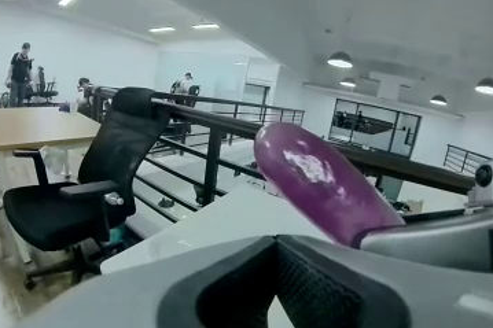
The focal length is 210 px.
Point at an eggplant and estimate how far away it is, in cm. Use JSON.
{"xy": [317, 181], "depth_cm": 12.2}
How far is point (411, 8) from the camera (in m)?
3.352
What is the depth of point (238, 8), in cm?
305.5
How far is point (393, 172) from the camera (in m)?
0.722
